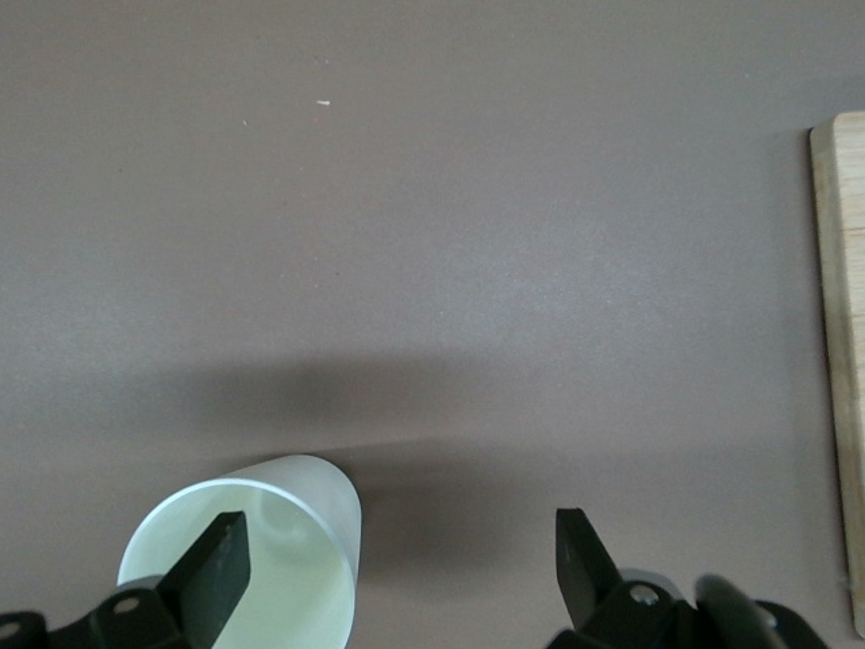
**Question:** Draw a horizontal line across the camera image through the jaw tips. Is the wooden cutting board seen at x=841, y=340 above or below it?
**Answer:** above

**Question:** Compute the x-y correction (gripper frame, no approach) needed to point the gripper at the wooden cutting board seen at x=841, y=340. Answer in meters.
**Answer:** right by 0.194 meters; up by 0.045 meters

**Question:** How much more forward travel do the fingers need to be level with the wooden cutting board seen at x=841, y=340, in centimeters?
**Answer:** 7.2 centimeters

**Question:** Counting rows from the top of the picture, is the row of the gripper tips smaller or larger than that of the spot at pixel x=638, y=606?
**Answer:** smaller

